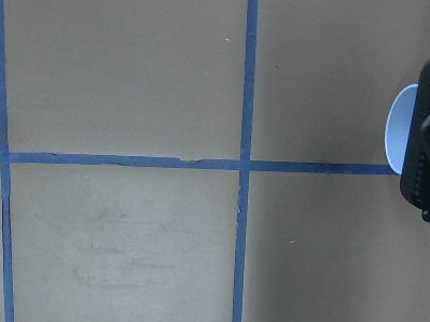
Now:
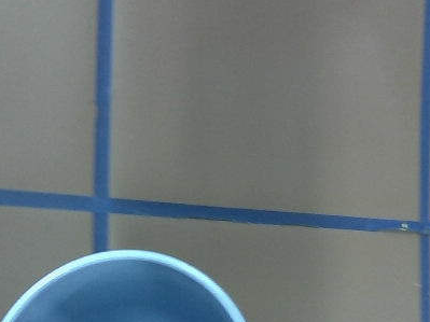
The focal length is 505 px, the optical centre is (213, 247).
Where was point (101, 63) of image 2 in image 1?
out of view
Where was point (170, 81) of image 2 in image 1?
out of view
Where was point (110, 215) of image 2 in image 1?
out of view
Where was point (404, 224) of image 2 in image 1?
out of view
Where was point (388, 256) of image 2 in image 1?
out of view
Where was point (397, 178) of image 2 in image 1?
out of view
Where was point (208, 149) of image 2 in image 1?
out of view
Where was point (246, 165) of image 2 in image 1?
out of view
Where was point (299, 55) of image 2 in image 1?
out of view
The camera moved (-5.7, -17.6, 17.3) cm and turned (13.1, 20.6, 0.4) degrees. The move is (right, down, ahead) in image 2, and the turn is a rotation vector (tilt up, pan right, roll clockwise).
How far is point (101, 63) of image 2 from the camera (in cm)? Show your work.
In image 1: out of view, so can't triangulate
Estimated depth ≈ 31.4 cm
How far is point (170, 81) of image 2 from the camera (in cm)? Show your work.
In image 1: out of view, so can't triangulate
Estimated depth ≈ 32.7 cm
